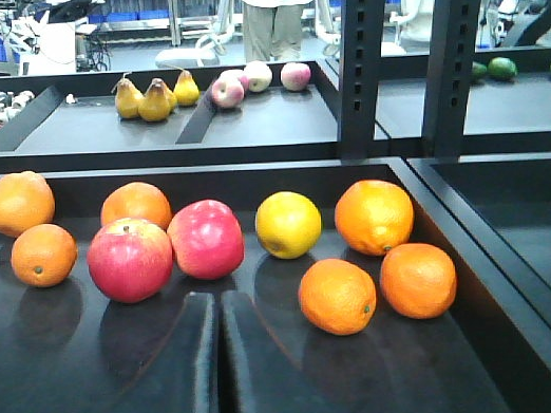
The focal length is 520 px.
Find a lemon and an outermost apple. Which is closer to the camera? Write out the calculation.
Lemon: at (286, 218), depth ≈ 64.0 cm
Outermost apple: at (129, 257), depth ≈ 56.8 cm
Depths: 56.8 < 64.0
Closer to the camera: outermost apple
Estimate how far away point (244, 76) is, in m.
1.445
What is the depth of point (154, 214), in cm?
69.0
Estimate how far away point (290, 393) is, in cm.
7.7
